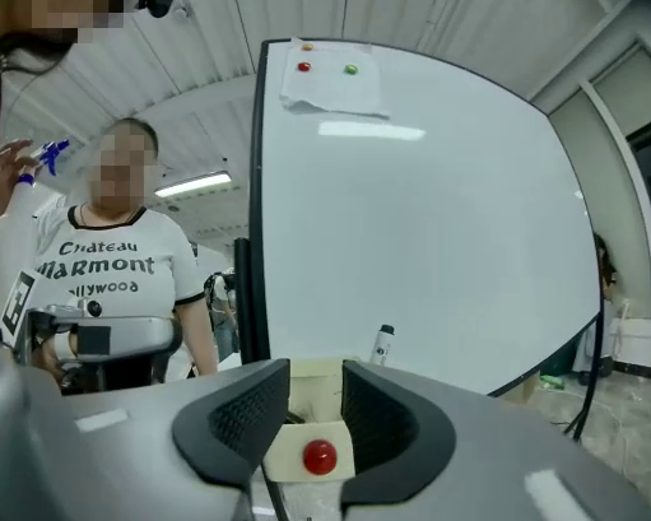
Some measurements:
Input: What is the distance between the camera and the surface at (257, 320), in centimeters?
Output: 23.5cm
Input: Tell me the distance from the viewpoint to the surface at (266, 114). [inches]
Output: 11.1in
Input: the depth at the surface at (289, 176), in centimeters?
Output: 26.7cm
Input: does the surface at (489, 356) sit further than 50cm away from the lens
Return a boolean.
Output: false
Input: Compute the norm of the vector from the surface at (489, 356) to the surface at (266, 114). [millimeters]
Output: 557mm
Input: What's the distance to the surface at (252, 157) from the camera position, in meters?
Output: 0.268m
